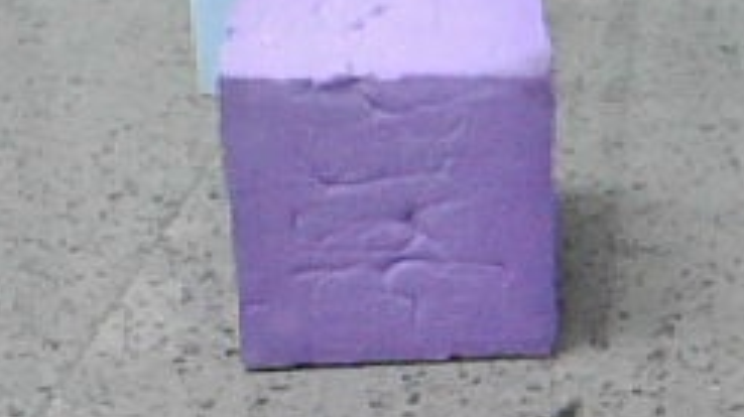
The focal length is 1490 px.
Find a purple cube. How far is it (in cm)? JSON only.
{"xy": [385, 83], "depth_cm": 25.4}
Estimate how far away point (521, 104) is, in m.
0.256
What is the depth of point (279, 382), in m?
0.276
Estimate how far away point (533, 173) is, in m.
0.262
